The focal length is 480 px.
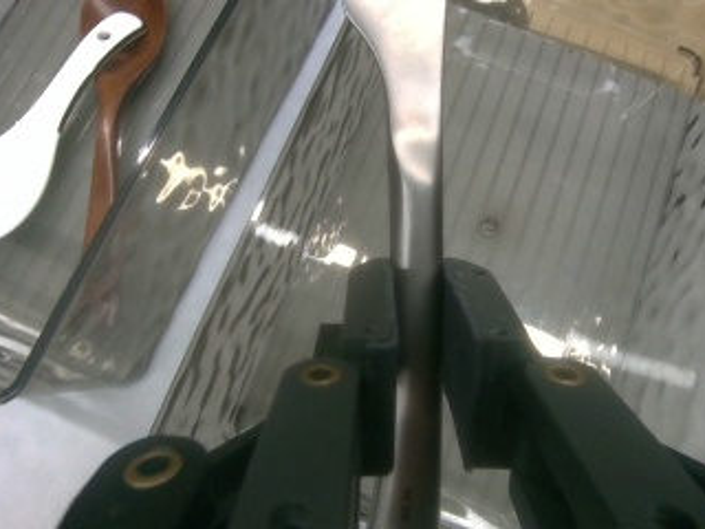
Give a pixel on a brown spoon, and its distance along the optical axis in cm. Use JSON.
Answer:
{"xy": [120, 67], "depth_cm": 22.4}

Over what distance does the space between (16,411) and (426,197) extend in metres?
0.217

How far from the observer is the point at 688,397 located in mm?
153

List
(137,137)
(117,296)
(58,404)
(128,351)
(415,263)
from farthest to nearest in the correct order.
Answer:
(137,137), (58,404), (128,351), (117,296), (415,263)

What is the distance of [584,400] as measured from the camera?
63 millimetres

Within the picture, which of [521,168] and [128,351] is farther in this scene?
[521,168]

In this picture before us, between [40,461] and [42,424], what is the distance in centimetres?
1.5

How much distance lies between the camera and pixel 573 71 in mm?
232

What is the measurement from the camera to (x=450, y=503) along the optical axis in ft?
0.647

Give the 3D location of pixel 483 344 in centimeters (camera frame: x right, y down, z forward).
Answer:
(2.0, 1.2, 7.2)

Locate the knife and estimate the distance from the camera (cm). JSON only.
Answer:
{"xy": [415, 133], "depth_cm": 8.6}

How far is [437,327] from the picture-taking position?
9.1 centimetres

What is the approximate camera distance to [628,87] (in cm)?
23.0

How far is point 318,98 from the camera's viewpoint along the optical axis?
0.154 metres

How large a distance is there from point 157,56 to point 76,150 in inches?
2.34

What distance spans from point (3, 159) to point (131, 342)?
10.4 cm

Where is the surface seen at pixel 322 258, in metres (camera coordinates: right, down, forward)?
(-0.013, -0.002, 0.217)

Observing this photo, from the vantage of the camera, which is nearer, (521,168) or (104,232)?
(104,232)

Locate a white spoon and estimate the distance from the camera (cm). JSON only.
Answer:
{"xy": [5, 166], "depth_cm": 21.4}

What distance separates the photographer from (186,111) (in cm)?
16.0
